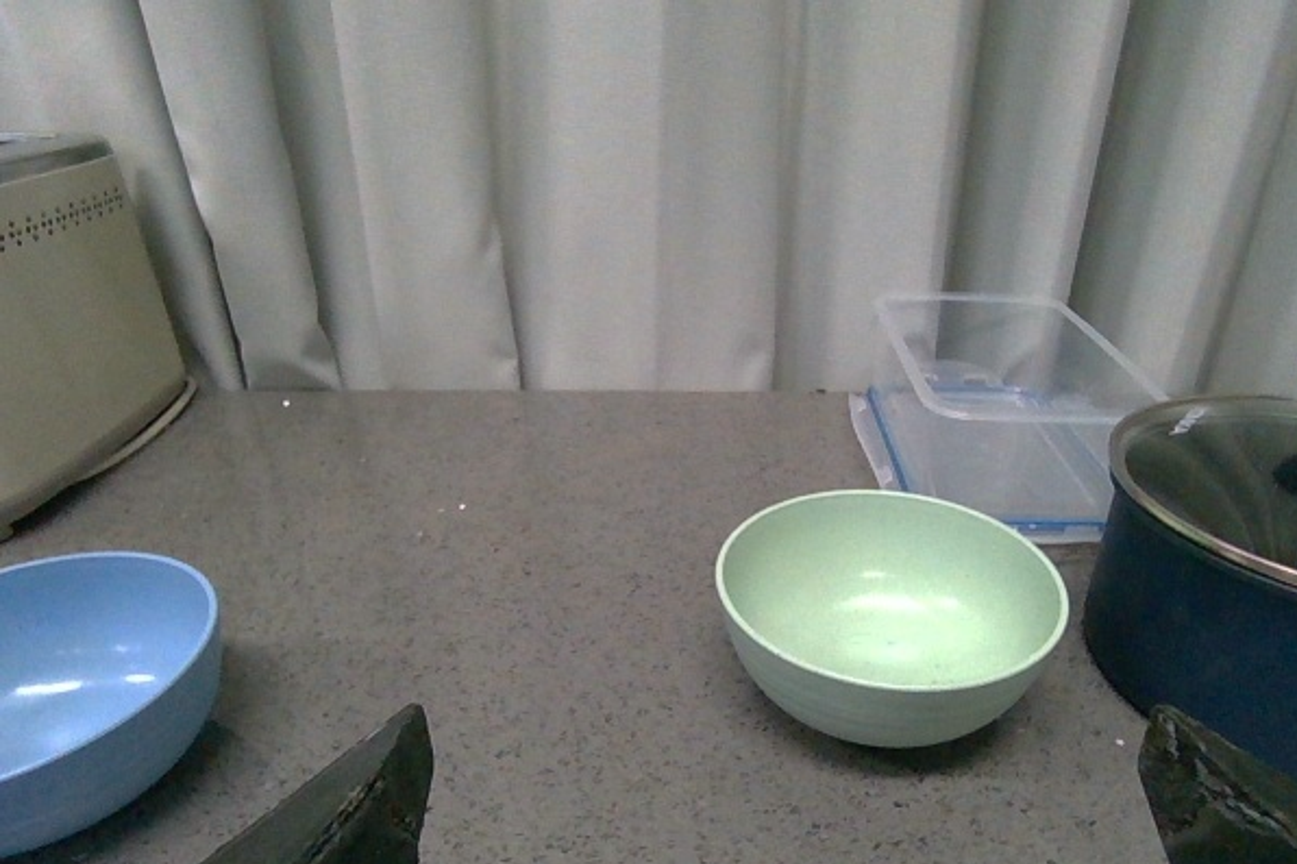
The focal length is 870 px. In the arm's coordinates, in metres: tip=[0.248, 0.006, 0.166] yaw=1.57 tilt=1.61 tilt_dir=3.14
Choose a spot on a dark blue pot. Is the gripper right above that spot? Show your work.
Dark blue pot: pixel (1285, 669)
Spot straight below the gripper: below the image
Gap right in the image ~ 0.196 m
Gap up in the image ~ 0.169 m
Image right, in the arm's axes = (cos(yaw), sin(yaw)) = (cos(1.57), sin(1.57)) = (0.001, 1.000)
Image up, in the arm's axes = (-sin(yaw), cos(yaw)) = (-1.000, 0.001)
Move = gap right * image right + gap up * image up = 0.196 * (0.001, 1.000) + 0.169 * (-1.000, 0.001) = (-0.169, 0.196) m
Target = tip + move = (0.248, 0.006) + (-0.169, 0.196) = (0.079, 0.202) m
Length of the move = sqrt((-0.169)**2 + 0.196**2) = 0.259 m
Lined up (within 0.02 m)? 0.259 >= 0.02, so no
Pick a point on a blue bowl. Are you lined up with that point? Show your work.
Blue bowl: pixel (109, 632)
Spot straight below the gripper: below the image
Gap right in the image ~ -0.263 m
Gap up in the image ~ 0.223 m
Image right, in the arm's axes = (cos(yaw), sin(yaw)) = (cos(1.57), sin(1.57)) = (0.001, 1.000)
Image up, in the arm's axes = (-sin(yaw), cos(yaw)) = (-1.000, 0.001)
Move = gap right * image right + gap up * image up = -0.263 * (0.001, 1.000) + 0.223 * (-1.000, 0.001) = (-0.223, -0.263) m
Target = tip + move = (0.248, 0.006) + (-0.223, -0.263) = (0.025, -0.257) m
Length of the move = sqrt((-0.223)**2 + (-0.263)**2) = 0.345 m
Lined up (within 0.02 m)? 0.345 >= 0.02, so no
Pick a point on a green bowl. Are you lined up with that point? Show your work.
Green bowl: pixel (893, 619)
Spot straight below the gripper: below the image
Gap right in the image ~ 0.076 m
Gap up in the image ~ 0.256 m
Image right, in the arm's axes = (cos(yaw), sin(yaw)) = (cos(1.57), sin(1.57)) = (0.001, 1.000)
Image up, in the arm's axes = (-sin(yaw), cos(yaw)) = (-1.000, 0.001)
Move = gap right * image right + gap up * image up = 0.076 * (0.001, 1.000) + 0.256 * (-1.000, 0.001) = (-0.256, 0.076) m
Target = tip + move = (0.248, 0.006) + (-0.256, 0.076) = (-0.008, 0.082) m
Length of the move = sqrt((-0.256)**2 + 0.076**2) = 0.267 m
Lined up (within 0.02 m)? 0.267 >= 0.02, so no
